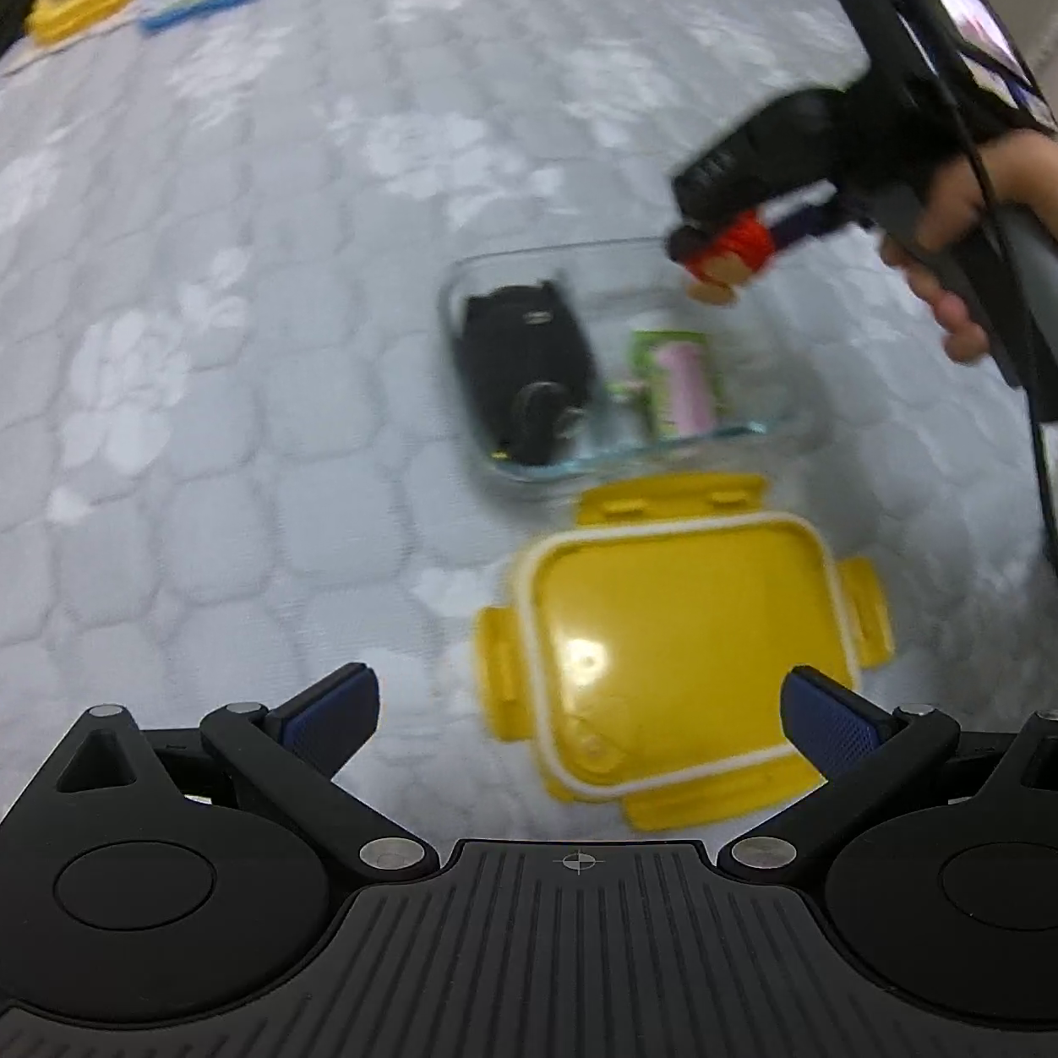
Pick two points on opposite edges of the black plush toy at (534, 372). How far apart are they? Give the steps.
Real size ≈ 7.2 cm
Edges: (464, 393), (593, 355)
Apparent size = √((593 − 464)² + (393 − 355)²) = 134 px
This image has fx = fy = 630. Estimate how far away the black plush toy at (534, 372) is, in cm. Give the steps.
Depth = focal length × real size ÷ apparent size = 630 × 7.2 ÷ 134 = 33.9 cm
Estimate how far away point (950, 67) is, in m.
0.136
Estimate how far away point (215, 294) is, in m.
0.365
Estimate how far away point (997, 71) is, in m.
0.138
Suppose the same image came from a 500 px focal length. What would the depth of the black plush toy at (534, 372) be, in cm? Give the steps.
Depth = focal length × real size ÷ apparent size = 500 × 7.2 ÷ 134 = 26.9 cm
